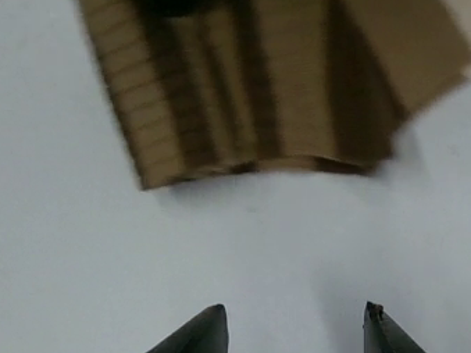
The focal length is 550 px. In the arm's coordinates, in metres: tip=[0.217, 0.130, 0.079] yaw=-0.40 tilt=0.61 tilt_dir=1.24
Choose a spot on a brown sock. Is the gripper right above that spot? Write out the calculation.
Brown sock: pixel (316, 74)
Going straight down, the gripper lands at: (310, 250)
Gap right in the image ≈ 0.003 m
Gap up in the image ≈ 0.067 m
Image right, in the arm's axes = (cos(yaw), sin(yaw)) = (cos(-0.40), sin(-0.40)) = (0.921, -0.389)
Image up, in the arm's axes = (-sin(yaw), cos(yaw)) = (0.389, 0.921)
Move = gap right × image right + gap up × image up = 0.003 × (0.921, -0.389) + 0.067 × (0.389, 0.921) = (0.029, 0.061) m
Goal = tip + move = (0.217, 0.130) + (0.029, 0.061) = (0.246, 0.191) m
Distance to move = √(0.029² + 0.061²) = 0.068 m
Lined up (within 0.02 m)? 0.068 ≥ 0.02, so no
